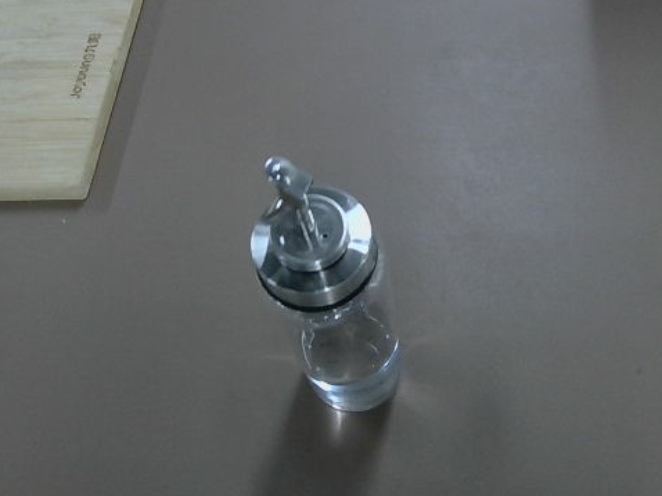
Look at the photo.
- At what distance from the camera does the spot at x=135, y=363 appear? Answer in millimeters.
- Roughly 428 mm from the viewpoint.
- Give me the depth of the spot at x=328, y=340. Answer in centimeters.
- About 32.1 cm.
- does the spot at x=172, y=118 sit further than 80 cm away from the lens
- No.
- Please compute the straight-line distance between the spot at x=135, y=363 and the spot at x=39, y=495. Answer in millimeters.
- They're about 92 mm apart.
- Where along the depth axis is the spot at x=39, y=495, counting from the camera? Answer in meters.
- About 0.397 m.
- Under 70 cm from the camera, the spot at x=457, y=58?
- Yes.
